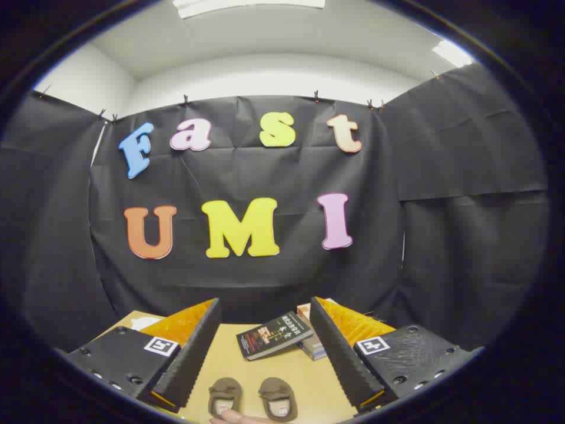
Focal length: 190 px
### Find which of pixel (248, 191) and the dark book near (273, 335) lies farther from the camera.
pixel (248, 191)

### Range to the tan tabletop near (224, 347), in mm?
518

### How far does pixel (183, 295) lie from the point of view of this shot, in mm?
783

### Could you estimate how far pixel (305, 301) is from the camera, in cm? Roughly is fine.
85

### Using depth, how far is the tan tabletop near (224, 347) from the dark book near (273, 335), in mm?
218

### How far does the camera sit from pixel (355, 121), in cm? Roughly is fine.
101

